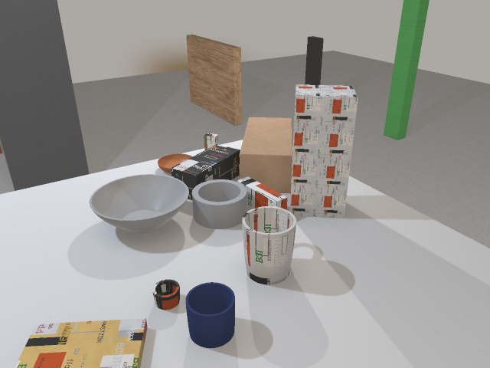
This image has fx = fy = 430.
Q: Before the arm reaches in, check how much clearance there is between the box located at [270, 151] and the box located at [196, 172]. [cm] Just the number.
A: 0.6
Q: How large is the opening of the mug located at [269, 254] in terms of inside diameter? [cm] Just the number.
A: 6.8
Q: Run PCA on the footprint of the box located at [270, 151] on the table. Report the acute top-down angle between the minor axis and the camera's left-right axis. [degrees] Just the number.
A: 5
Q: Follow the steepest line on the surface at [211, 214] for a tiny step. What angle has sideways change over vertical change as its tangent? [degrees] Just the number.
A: 0
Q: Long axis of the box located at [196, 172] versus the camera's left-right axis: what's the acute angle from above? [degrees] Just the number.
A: 57
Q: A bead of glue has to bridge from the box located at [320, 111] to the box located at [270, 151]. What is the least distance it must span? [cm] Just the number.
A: 1.4
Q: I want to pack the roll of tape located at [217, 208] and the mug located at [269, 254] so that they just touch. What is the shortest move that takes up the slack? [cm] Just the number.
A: 7.9
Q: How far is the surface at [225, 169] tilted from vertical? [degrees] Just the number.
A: 0
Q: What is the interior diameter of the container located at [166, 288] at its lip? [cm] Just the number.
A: 2.9
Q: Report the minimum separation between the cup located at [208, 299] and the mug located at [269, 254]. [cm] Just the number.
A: 7.4
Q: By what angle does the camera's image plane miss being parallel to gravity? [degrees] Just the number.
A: 27
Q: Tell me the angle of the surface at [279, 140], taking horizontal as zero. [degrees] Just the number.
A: 0
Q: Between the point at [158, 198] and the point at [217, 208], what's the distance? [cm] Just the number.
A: 13.5
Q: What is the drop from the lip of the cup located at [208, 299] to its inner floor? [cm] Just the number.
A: 5.0
